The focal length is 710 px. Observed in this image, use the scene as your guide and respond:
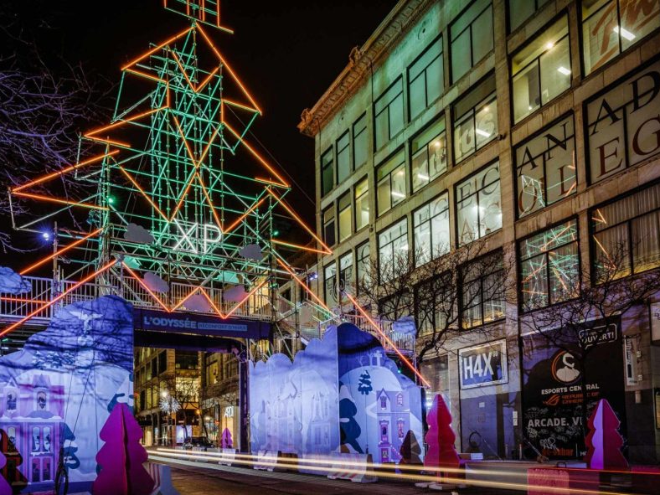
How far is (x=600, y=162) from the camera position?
1105 inches

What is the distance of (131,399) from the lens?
57.5 ft

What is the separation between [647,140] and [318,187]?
1214 inches

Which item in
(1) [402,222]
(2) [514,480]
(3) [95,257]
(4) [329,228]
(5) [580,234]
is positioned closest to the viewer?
(2) [514,480]

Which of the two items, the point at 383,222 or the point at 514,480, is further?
the point at 383,222

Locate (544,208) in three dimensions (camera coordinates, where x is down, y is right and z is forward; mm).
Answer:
(-1697, 9255, 30658)

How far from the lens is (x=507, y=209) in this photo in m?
32.9

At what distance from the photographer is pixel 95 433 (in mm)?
16991

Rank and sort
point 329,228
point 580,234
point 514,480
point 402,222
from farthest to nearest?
point 329,228
point 402,222
point 580,234
point 514,480

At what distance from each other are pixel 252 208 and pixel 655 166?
15.2 metres

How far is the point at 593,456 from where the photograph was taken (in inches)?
569

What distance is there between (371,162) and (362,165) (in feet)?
5.56

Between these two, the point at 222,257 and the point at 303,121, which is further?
the point at 303,121

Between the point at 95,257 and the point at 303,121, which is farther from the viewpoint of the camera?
the point at 303,121

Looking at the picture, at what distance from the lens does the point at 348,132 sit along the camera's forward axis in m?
49.5

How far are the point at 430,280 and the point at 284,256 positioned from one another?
28976mm

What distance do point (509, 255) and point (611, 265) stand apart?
284 inches

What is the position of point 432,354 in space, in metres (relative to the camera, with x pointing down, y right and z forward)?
(5.89, 5.63, 38.93)

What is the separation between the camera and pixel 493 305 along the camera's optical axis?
3395 cm

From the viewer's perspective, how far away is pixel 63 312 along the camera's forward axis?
17126 mm

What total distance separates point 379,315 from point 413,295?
1.80m

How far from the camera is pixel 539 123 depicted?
31.3 metres

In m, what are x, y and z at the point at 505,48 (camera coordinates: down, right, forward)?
(-9.38, 8.28, 33.56)
